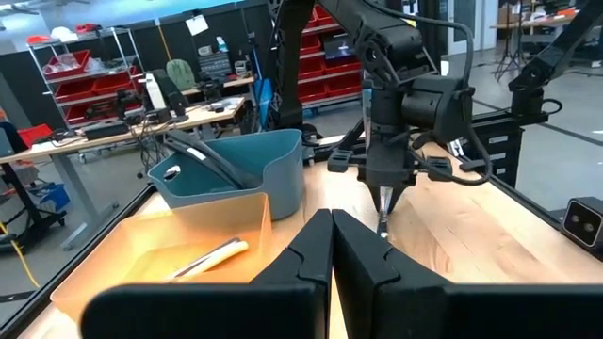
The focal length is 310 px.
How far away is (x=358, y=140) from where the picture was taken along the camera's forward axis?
804 millimetres

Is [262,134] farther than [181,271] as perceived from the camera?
Yes

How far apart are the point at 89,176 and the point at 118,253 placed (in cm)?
443.3

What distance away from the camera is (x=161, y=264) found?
499 mm

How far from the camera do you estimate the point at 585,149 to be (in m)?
2.537

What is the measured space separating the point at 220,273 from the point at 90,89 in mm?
5408

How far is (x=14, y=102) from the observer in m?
4.490

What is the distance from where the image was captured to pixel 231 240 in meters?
0.495

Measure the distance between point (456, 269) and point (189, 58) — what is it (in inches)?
199.29

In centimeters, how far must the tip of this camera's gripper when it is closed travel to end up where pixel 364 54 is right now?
34.8

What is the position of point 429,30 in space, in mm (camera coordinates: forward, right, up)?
(678, 280, 318)

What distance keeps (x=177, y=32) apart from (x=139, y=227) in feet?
15.937

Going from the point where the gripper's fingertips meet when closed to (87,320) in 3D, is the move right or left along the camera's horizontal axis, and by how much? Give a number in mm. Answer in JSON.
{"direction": "left", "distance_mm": 36}

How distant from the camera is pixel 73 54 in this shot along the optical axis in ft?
14.596

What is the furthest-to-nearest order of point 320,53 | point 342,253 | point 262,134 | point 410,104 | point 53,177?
1. point 320,53
2. point 53,177
3. point 262,134
4. point 410,104
5. point 342,253

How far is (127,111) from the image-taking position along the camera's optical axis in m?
2.997

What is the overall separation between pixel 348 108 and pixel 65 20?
4241mm

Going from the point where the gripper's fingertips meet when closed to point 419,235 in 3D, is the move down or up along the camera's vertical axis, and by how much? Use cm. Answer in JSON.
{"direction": "down", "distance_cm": 7.4}

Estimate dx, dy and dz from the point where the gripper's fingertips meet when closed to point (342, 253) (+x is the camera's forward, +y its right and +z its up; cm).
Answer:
(-2.8, 0.0, -0.3)

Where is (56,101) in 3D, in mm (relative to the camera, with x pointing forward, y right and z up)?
(4508, -3708, 1066)

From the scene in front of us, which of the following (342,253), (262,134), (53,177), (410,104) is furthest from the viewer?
(53,177)

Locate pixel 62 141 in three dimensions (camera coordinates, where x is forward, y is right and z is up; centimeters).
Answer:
(232.5, -186.1, 23.7)

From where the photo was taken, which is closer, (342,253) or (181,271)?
(342,253)

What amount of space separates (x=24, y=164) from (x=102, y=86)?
214.6cm

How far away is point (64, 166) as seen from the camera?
8.828ft

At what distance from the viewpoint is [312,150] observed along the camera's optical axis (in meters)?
0.813

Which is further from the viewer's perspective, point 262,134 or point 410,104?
point 262,134
